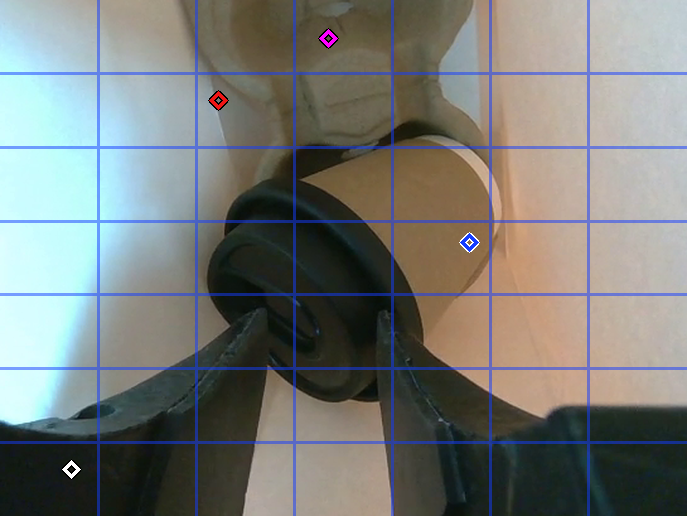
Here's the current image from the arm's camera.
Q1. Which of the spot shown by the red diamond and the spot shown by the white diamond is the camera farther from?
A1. spot shown by the red diamond

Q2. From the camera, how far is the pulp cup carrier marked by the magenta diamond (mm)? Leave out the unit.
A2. 207

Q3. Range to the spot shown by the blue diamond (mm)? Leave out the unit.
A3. 201

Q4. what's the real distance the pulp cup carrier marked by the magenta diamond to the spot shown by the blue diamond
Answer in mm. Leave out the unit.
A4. 103

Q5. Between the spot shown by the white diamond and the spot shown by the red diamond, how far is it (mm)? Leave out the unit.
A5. 197

